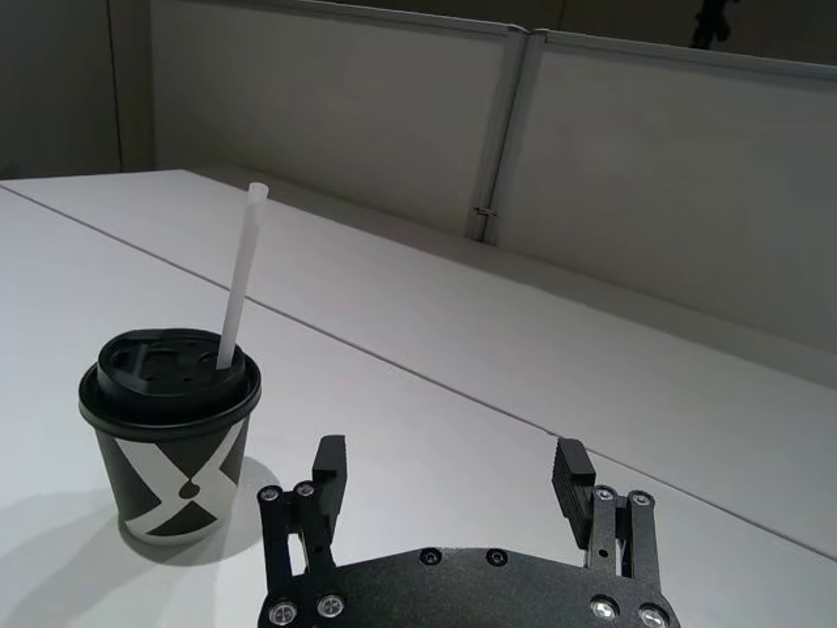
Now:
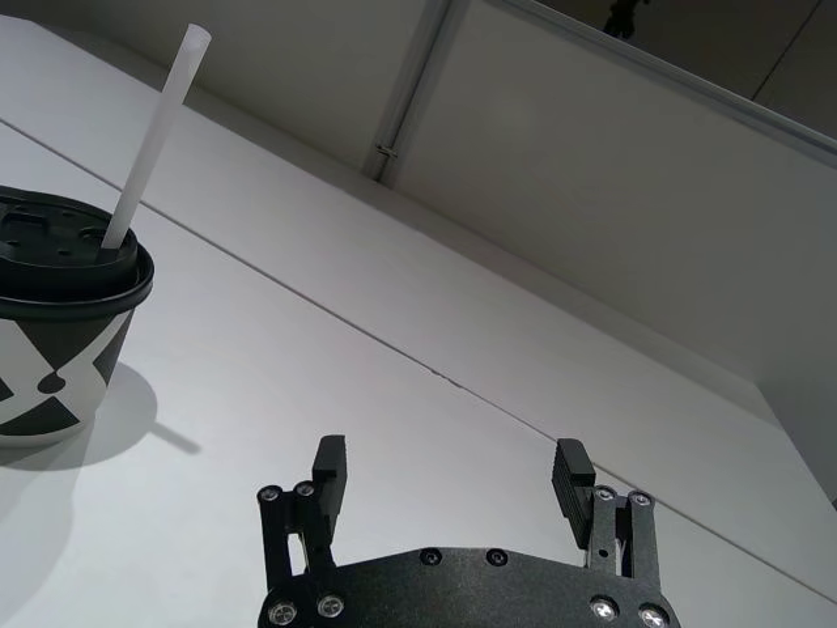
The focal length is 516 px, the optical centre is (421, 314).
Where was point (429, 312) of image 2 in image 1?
[543, 369]
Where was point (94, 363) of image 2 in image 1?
[221, 468]
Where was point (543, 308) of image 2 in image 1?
[672, 346]
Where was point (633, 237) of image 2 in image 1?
[769, 252]
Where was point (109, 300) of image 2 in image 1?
[225, 413]
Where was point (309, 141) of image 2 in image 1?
[412, 217]
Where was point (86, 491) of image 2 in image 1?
[227, 582]
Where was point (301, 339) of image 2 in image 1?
[413, 415]
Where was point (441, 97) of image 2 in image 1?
[529, 151]
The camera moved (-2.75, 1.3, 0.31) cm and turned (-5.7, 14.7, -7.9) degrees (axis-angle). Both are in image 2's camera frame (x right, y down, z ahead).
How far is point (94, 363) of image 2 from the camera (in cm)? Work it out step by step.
In image 1: (221, 468)
Lens distortion: small
Corrected for the turn = (221, 468) rotated by (5.7, -14.7, 7.9) degrees = (36, 390)
Shift in x = 36 - 94 = -58 px
Pixels from centre = 36 - 421 = -385 px
Depth = (focal length * move right - pixels from centre * move ahead) / shift = (516 * (-2.75) - (-385) * 0.31) / (-58) = (-1419 - (-119.35)) / (-58) = -1299.65 / (-58) = 22.4 cm
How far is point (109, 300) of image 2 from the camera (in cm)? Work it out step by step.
In image 1: (225, 413)
Lens distortion: small
Corrected for the turn = (225, 413) rotated by (5.7, -14.7, 7.9) degrees = (47, 330)
Shift in x = 47 - 109 = -62 px
Pixels from centre = 47 - 421 = -374 px
Depth = (focal length * move right - pixels from centre * move ahead) / shift = (516 * (-2.75) - (-374) * 0.31) / (-62) = (-1419 - (-115.94)) / (-62) = -1303.06 / (-62) = 21.0 cm
